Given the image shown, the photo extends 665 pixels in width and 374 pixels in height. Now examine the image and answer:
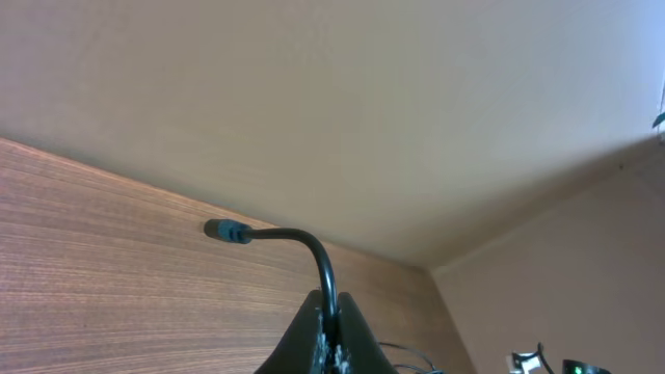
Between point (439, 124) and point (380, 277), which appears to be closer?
point (439, 124)

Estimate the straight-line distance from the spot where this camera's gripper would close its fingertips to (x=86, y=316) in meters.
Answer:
0.362

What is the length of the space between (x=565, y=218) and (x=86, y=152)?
45.57 inches

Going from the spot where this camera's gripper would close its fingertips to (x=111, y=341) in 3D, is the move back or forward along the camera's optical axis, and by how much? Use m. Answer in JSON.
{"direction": "forward", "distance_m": 0.247}

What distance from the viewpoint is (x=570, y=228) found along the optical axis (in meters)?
0.971

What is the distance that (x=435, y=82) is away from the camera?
1.652 ft

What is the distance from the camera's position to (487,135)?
25.39 inches

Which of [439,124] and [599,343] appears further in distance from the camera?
[599,343]

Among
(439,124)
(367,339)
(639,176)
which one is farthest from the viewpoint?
(639,176)

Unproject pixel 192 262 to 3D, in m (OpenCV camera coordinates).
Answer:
(-0.197, 0.105, 0.471)

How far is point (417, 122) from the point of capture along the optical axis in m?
0.560

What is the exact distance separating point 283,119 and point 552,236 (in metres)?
0.920

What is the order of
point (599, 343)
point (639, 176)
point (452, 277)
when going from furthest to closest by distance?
point (452, 277)
point (639, 176)
point (599, 343)

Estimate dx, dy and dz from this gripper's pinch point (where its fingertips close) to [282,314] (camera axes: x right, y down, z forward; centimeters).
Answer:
(-8.1, 17.0, 44.7)

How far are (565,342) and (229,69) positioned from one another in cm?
105.8

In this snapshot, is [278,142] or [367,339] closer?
[367,339]

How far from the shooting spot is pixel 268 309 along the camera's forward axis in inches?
20.76

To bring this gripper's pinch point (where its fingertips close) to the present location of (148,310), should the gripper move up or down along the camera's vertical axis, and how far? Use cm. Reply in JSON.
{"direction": "down", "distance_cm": 10.8}

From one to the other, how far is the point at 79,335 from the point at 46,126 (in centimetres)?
24.3

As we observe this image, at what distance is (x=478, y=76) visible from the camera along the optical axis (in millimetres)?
516

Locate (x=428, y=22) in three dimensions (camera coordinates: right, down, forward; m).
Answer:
(0.120, -0.208, 0.421)

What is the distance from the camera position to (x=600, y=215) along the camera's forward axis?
3.073 feet

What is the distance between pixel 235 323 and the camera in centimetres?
46.7

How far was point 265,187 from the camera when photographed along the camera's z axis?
23.01 inches

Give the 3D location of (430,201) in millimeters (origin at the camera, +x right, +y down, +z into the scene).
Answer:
(227, 31, 786)

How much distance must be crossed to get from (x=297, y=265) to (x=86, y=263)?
1.149ft

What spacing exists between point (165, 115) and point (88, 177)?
127 millimetres
